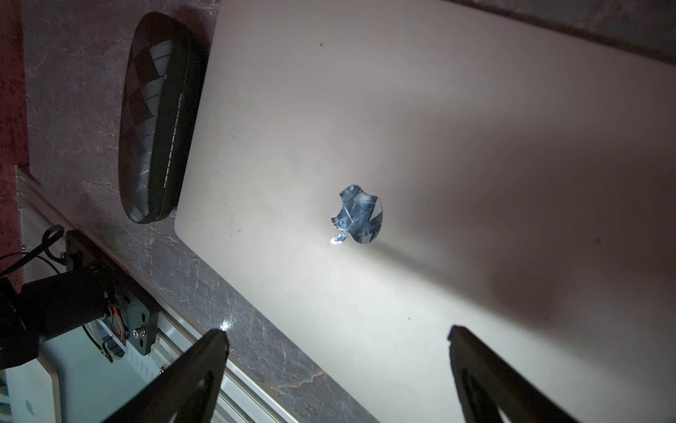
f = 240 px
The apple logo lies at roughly 0.14 m from the camera.
